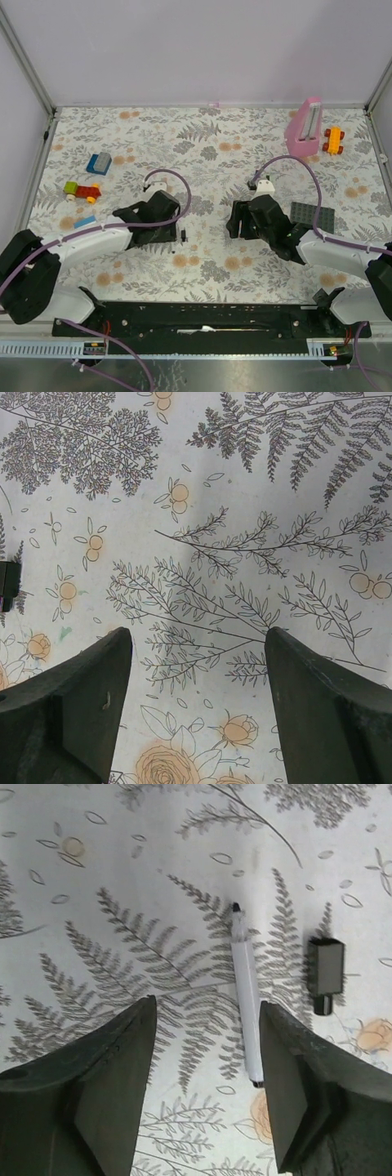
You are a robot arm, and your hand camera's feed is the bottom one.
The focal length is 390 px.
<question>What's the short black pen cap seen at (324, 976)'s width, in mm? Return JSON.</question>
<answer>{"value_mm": 16}</answer>
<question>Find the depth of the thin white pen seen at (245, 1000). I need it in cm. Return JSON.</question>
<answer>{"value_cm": 17.6}</answer>
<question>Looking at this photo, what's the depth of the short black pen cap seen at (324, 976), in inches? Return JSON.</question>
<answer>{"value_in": 6.8}</answer>
